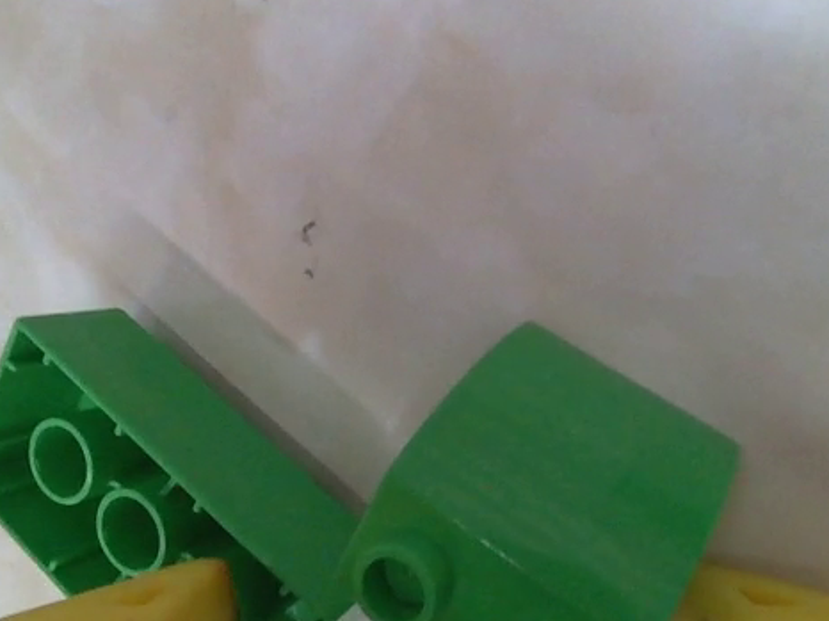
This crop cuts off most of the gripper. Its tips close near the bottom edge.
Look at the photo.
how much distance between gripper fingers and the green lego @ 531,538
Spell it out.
Three centimetres
